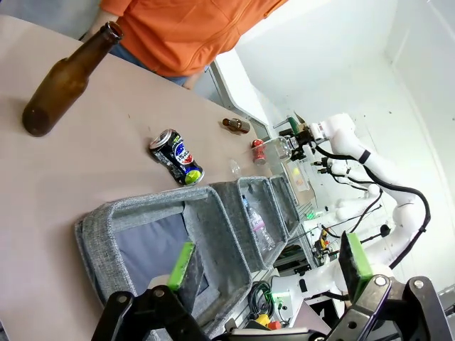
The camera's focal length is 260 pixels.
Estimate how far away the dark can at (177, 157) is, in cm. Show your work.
True span: about 12.9 cm
Edge pixels: (157, 137), (200, 180)
Apparent span = sqrt((200 - 157)^2 + (180 - 137)^2) = 61 px
Depth = focal length * true span / apparent span = 260 * 12.9 / 61 = 55.0 cm
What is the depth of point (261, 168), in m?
1.15
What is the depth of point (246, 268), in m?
0.50
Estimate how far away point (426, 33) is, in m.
2.09
